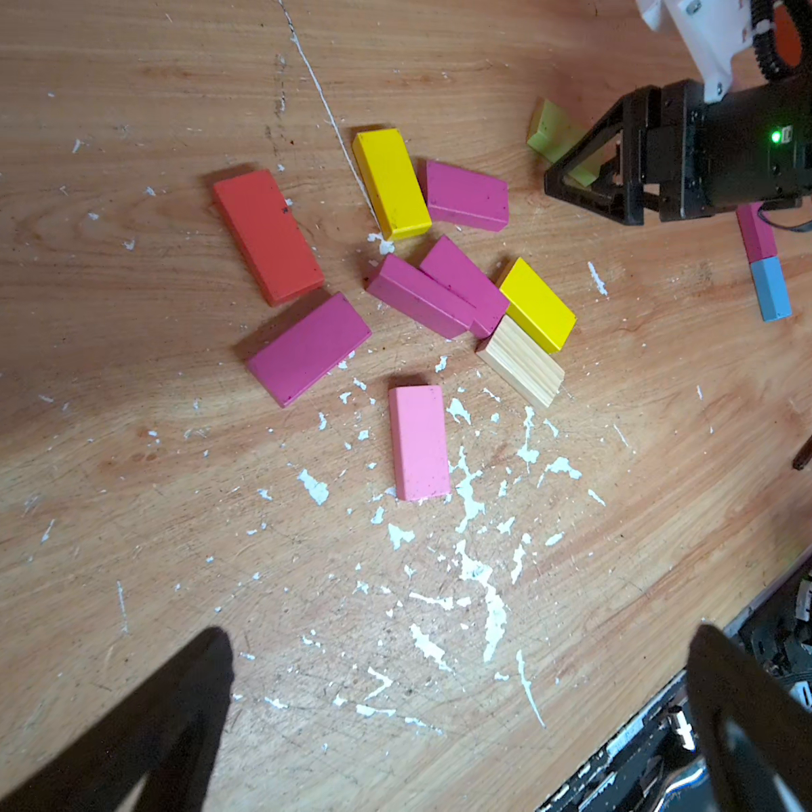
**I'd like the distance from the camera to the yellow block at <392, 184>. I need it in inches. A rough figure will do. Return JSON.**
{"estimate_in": 11}

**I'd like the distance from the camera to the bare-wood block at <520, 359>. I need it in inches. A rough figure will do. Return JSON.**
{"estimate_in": 12}

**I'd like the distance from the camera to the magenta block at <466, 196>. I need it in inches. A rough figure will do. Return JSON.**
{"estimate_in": 11}

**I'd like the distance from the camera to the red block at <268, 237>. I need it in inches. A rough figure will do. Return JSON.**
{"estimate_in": 9}

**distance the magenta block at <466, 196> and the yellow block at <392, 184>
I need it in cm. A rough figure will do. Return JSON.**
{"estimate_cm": 5}

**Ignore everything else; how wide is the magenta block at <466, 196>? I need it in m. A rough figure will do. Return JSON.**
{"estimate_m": 0.03}

